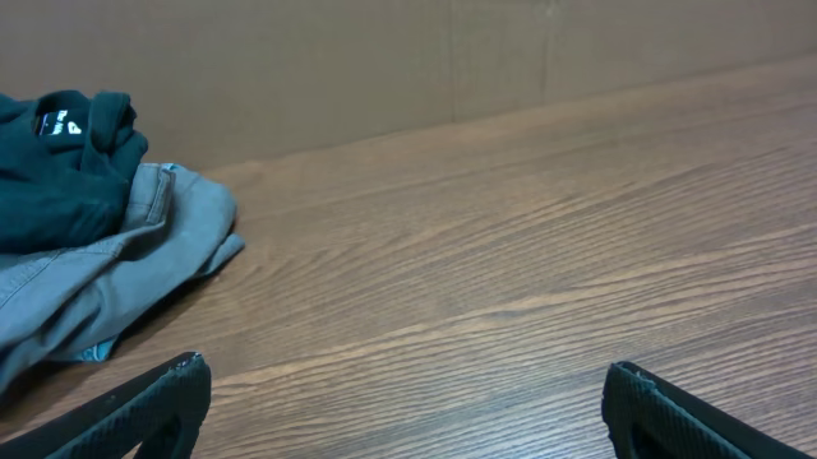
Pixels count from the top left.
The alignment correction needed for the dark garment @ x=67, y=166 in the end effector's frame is 25.8 cm left and 2.0 cm down.
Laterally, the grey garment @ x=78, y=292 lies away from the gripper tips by 22.9 cm left.
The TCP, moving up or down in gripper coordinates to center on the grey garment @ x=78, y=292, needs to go 9.2 cm down.
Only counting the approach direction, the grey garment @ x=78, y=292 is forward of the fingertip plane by 16.5 cm.
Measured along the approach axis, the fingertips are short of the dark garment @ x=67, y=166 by 22.8 cm.
